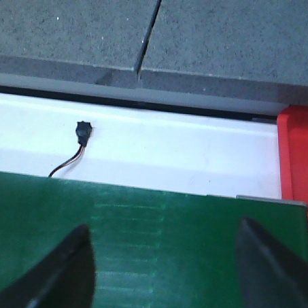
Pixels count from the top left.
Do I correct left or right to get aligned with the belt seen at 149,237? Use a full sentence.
Compared with the jaws, the belt seen at 149,237 is off to the left.

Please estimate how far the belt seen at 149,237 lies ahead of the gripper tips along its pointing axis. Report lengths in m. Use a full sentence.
The belt seen at 149,237 lies ahead of the gripper tips, along the gripper axis, by 0.194 m.

